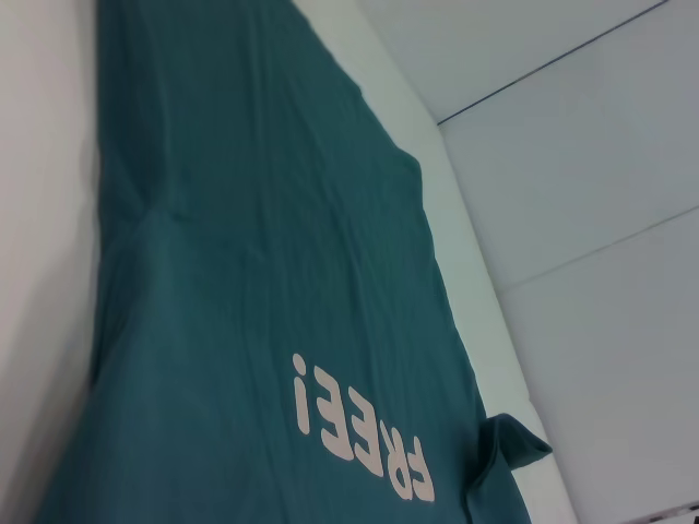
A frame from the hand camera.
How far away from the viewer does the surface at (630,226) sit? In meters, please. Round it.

About 0.99 m.

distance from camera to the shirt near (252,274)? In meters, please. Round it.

About 0.37 m.

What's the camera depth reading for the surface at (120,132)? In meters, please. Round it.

About 0.31 m.

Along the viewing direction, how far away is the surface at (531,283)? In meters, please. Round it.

About 1.05 m.

